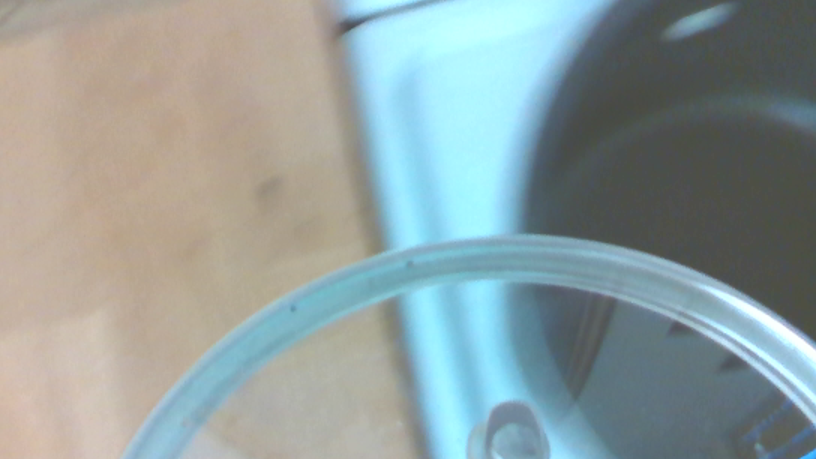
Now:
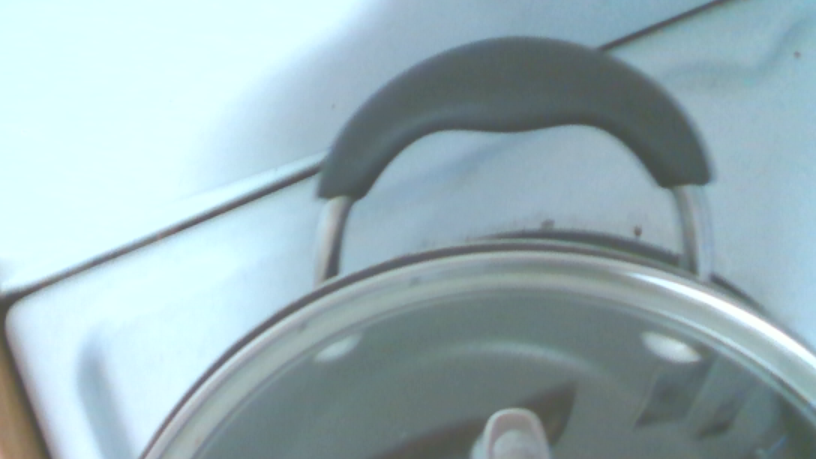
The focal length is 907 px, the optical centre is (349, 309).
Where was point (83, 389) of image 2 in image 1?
[399, 101]
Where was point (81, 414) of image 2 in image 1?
[394, 121]
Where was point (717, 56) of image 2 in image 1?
out of view
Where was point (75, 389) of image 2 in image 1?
[393, 100]
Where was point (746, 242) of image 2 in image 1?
out of view
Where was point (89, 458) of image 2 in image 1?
[394, 157]
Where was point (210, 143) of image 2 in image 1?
out of view
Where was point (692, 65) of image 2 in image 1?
out of view
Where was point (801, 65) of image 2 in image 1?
out of view
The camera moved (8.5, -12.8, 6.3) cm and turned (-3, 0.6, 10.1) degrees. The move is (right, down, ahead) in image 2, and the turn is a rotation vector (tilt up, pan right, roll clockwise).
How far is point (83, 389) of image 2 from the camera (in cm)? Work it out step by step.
Match in image 1: (399, 101)
Lens distortion: small
Without the rotation = (399, 101) rotated by (3, -0.6, -10.1) degrees = (348, 46)
Parallax in y = 46 - 389 = -343 px
Pixels from centre = 46 - 309 = -263 px
Depth = (focal length · move down - pixels from centre · move ahead) / parallax = (907 · (-12.8) - (-263) · 6.3) / (-343) = (-11609.6 - (-1656.9)) / (-343) = -9952.7 / (-343) = 29.0 cm
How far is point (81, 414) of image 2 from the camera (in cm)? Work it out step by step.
Match in image 1: (394, 121)
Lens distortion: small
Without the rotation = (394, 121) rotated by (3, -0.6, -10.1) degrees = (347, 67)
Parallax in y = 67 - 414 = -347 px
Pixels from centre = 67 - 309 = -242 px
Depth = (focal length · move down - pixels from centre · move ahead) / parallax = (907 · (-12.8) - (-242) · 6.3) / (-347) = (-11609.6 - (-1524.6)) / (-347) = -10085 / (-347) = 29.1 cm
